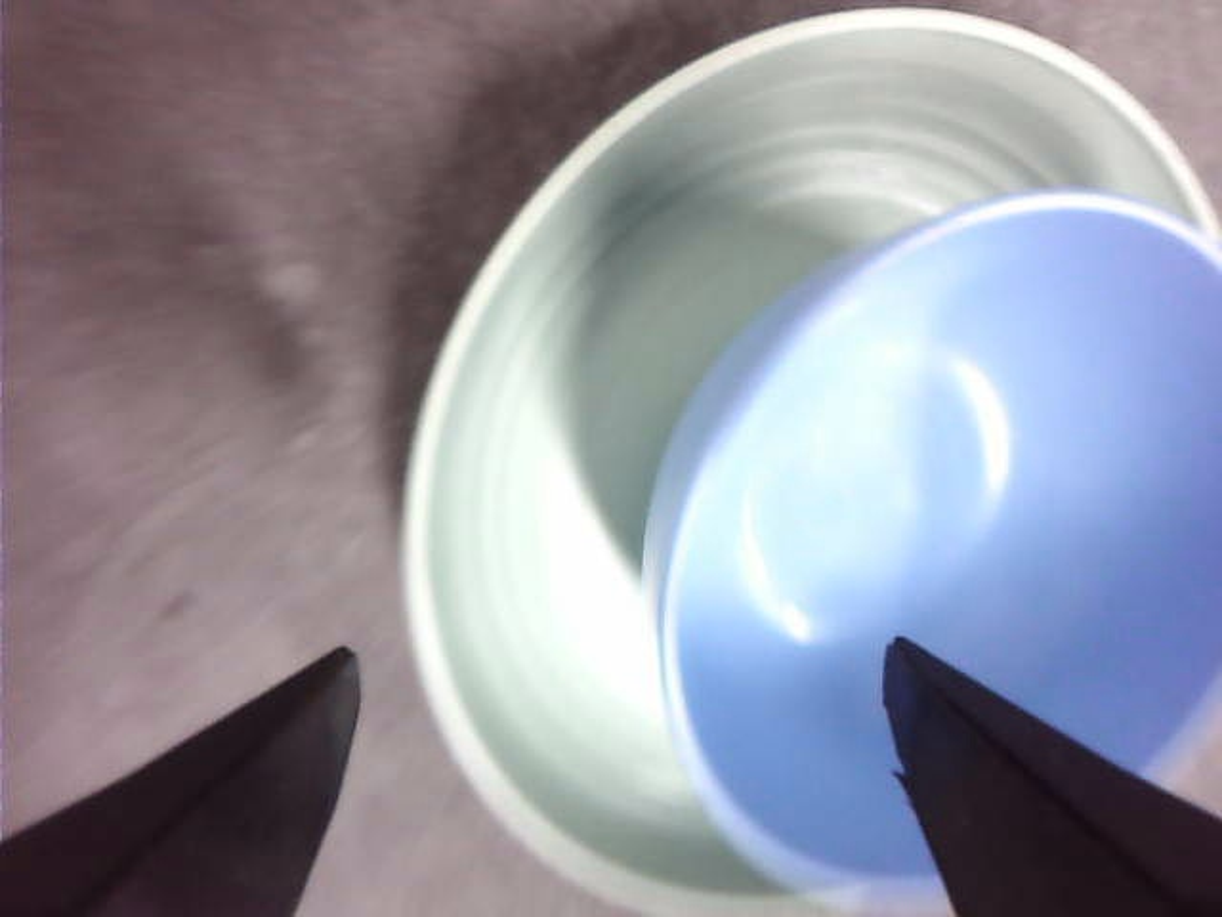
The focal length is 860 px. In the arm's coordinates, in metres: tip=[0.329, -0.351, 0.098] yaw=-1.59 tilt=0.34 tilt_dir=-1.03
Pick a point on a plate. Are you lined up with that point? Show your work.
Plate: pixel (516, 575)
Where the gripper would land: (542, 548)
Offset right in the image ≈ -0.006 m
Offset up in the image ≈ -0.006 m
Image right, in the arm's axes = (cos(yaw), sin(yaw)) = (cos(-1.59), sin(-1.59)) = (-0.019, -1.000)
Image up, in the arm's axes = (-sin(yaw), cos(yaw)) = (1.000, -0.019)
Move = offset right × image right + offset up × image up = -0.006 × (-0.019, -1.000) + (-0.006) × (1.000, -0.019) = (-0.006, 0.006) m
Target = tip + move = (0.329, -0.351) + (-0.006, 0.006) = (0.323, -0.345) m
Distance to move = √((-0.006)² + 0.006²) = 0.008 m
Lined up (within 0.02 m)? 0.008 < 0.02, so yes
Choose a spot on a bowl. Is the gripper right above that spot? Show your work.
Bowl: pixel (953, 533)
Where the gripper would land: (542, 548)
Offset right in the image ≈ 0.099 m
Offset up in the image ≈ -0.004 m
Image right, in the arm's axes = (cos(yaw), sin(yaw)) = (cos(-1.59), sin(-1.59)) = (-0.019, -1.000)
Image up, in the arm's axes = (-sin(yaw), cos(yaw)) = (1.000, -0.019)
Move = offset right × image right + offset up × image up = 0.099 × (-0.019, -1.000) + (-0.004) × (1.000, -0.019) = (-0.006, -0.099) m
Target = tip + move = (0.329, -0.351) + (-0.006, -0.099) = (0.323, -0.450) m
Distance to move = √((-0.006)² + (-0.099)²) = 0.099 m
Lined up (within 0.02 m)? 0.099 ≥ 0.02, so no
